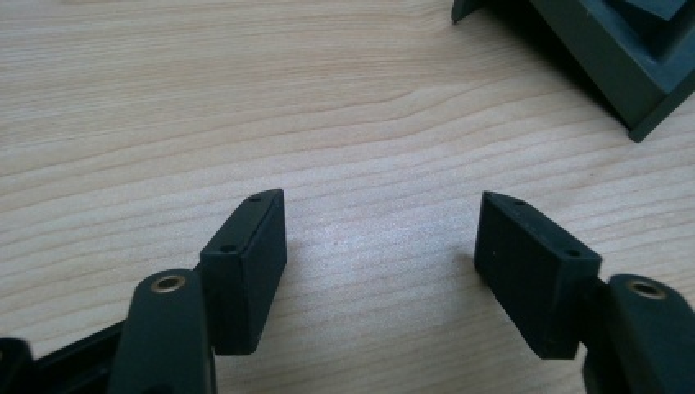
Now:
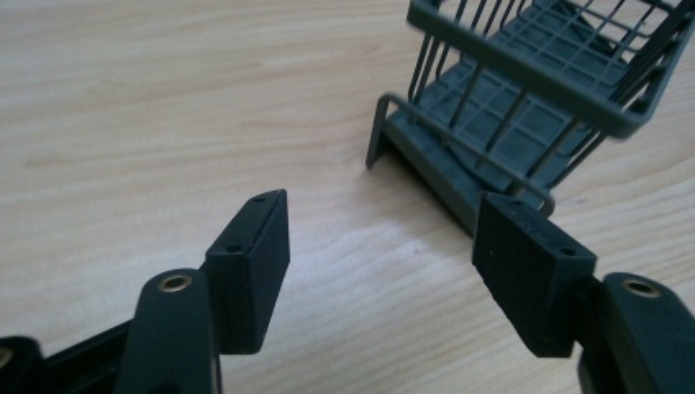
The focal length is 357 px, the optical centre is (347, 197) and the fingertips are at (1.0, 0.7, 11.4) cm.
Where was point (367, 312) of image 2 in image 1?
[443, 178]
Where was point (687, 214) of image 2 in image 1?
out of view
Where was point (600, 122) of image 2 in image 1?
out of view
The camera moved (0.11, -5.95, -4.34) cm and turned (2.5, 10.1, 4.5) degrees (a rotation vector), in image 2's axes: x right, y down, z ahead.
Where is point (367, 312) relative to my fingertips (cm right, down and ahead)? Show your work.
In image 1: (443, 178)
Lens distortion: small
With the camera's turn undone = (443, 178) rotated by (-2.5, -10.1, -4.5) degrees = (377, 189)
Disparity in y = 189 - 312 = -123 px
Pixels from centre = 189 - 197 = -8 px
Depth = (focal length * move down - pixels from centre * move ahead) / disparity = (357 * (-5.95) - (-8) * (-4.34)) / (-123) = (-2124.15 - 34.72) / (-123) = -2158.87 / (-123) = 17.6 cm
Right of the camera = (x - centre x) * depth / focal length = (367 - 347) * 17.6 / 357 = 1.0 cm
Down from the camera = (y - centre y) * depth / focal length = (312 - 197) * 17.6 / 357 = 5.7 cm
From the fingertips = (right, down, depth) - fingertips = (1.0, 5.7, 17.6) - (1.0, 0.7, 11.4) = (0.0, 5.0, 6.2) cm
Between the fingers? no
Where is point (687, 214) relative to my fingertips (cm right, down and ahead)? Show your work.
In image 1: out of view, so can't triangulate
Estimated depth: about 22.9 cm
Right of the camera: about 22.0 cm
Down from the camera: about 1.1 cm
From the fingertips = (right, down, depth) - fingertips = (22.0, 1.1, 22.9) - (1.0, 0.7, 11.4) = (21.0, 0.4, 11.5) cm
Between the fingers? no
